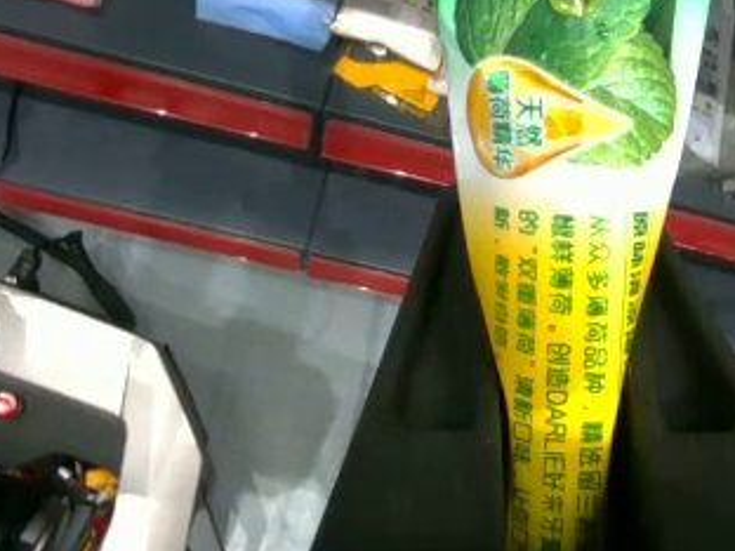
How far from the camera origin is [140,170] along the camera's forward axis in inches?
43.53

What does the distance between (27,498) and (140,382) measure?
167mm

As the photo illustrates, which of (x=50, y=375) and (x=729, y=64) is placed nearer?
(x=729, y=64)

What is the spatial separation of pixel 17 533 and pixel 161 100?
0.519 m

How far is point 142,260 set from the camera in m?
1.200

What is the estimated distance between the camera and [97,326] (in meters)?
1.021

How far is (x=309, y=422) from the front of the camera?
46.96 inches

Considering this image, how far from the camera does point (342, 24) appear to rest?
0.690 metres

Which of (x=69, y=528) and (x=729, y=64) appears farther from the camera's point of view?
(x=69, y=528)

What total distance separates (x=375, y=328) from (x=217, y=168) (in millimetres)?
334

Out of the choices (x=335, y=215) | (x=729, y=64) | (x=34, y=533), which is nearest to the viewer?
(x=729, y=64)

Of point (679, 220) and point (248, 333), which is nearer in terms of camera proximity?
point (679, 220)

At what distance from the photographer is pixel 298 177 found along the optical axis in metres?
1.115

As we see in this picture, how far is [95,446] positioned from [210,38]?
0.533 m

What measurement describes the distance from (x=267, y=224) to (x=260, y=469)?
36.4 cm

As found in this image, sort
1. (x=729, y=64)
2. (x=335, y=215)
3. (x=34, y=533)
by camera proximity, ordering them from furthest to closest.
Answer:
(x=335, y=215) > (x=34, y=533) > (x=729, y=64)

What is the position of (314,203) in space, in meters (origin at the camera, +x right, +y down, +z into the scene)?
(-0.075, -0.102, 1.114)

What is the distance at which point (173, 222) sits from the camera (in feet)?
3.638

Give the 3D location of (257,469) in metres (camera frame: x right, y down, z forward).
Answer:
(-0.159, 0.285, 1.184)

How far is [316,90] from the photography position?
717 mm

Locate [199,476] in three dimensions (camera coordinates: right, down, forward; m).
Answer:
(-0.195, 0.236, 0.955)

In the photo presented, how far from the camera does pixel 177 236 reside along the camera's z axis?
1.142 m

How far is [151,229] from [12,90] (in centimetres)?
25.7
